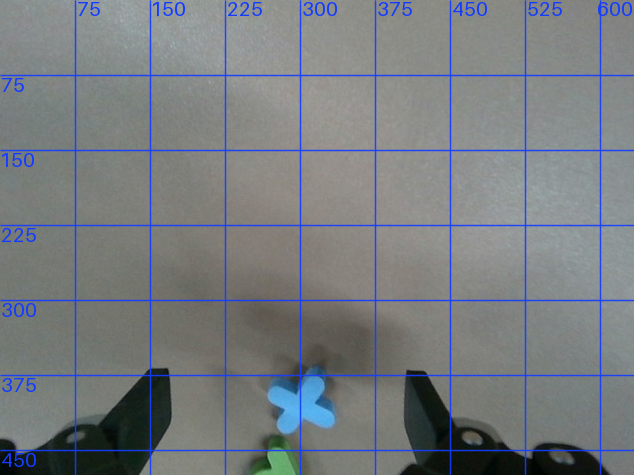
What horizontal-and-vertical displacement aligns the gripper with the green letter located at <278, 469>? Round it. 0 centimetres to the left, 3 centimetres down
